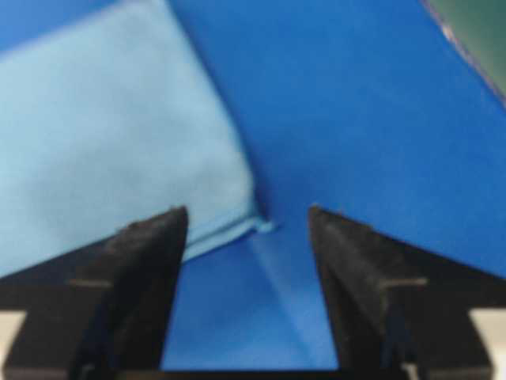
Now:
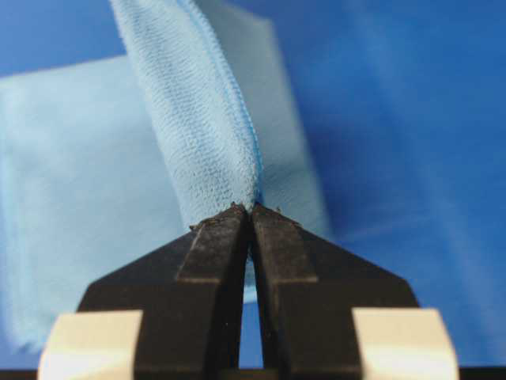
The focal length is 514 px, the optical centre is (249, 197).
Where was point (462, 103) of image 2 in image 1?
[262, 80]
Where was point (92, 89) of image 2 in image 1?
out of view
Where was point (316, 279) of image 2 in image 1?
on the gripper
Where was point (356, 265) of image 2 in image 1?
on the gripper
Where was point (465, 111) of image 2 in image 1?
[265, 87]
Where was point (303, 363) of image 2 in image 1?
on the gripper
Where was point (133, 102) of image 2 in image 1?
out of view
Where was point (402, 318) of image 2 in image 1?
on the gripper
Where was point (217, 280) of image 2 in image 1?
on the gripper
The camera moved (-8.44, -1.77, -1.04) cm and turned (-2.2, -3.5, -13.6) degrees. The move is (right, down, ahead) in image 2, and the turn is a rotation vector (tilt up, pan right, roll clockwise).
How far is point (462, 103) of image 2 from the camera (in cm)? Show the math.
Match in image 1: (262, 80)
Lens distortion: small
Without the rotation = (262, 80) rotated by (2.2, 3.5, 13.6) degrees = (323, 69)
Shift in x = 323 - 462 = -139 px
Pixels from centre = 323 - 249 = 74 px
Depth = (focal length * move right - pixels from centre * move ahead) / shift = (514 * (-8.44) - 74 * (-1.04)) / (-139) = (-4338.16 - (-76.96)) / (-139) = -4261.2 / (-139) = 30.7 cm
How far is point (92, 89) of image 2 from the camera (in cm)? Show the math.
Match in image 1: out of view, so can't triangulate
Depth by eye ~ 28.5 cm
